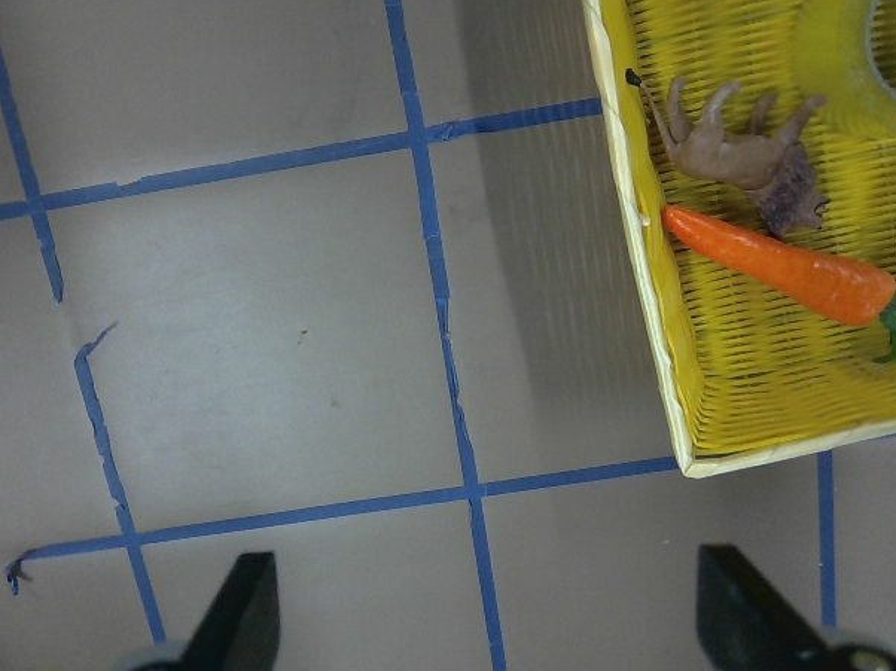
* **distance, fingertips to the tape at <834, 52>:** 34.2 centimetres
